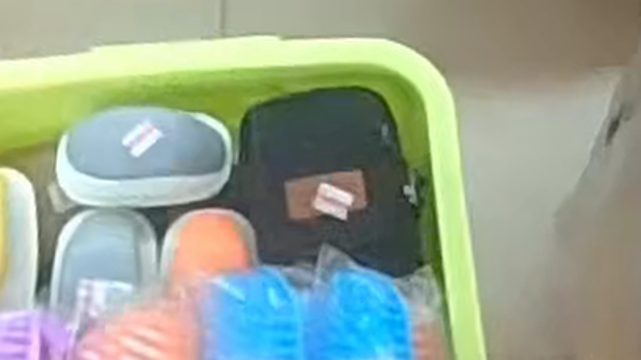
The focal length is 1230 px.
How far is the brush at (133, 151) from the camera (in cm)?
81.3
